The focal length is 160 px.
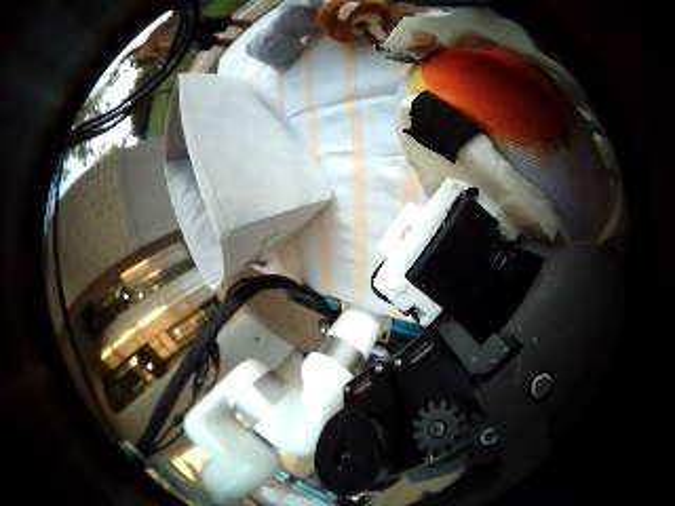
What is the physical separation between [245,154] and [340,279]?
9.13 inches

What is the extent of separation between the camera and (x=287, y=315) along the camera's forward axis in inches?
91.32

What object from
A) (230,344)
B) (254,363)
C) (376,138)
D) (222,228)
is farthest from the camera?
(230,344)

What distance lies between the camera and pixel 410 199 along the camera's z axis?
0.17 meters

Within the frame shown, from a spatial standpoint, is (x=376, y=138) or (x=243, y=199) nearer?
(x=243, y=199)

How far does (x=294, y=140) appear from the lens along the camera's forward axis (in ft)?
0.65

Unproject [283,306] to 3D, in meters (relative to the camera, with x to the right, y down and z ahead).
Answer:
(-0.776, 0.863, 2.260)

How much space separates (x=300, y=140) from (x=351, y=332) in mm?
328

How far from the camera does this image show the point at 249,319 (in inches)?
146.75

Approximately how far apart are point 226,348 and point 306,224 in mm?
4422

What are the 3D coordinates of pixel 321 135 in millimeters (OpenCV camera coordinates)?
(-19, -155, 191)

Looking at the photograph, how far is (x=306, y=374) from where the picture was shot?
218 mm

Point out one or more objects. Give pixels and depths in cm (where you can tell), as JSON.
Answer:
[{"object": "grey toy", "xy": [283, 32]}, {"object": "white fabric container", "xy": [247, 180], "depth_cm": 12.6}]

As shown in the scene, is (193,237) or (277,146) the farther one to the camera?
(193,237)

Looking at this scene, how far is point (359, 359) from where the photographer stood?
9.49 inches

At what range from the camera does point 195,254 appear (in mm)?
244

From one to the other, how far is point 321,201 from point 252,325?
174.81 inches

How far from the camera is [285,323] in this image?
100.48 inches
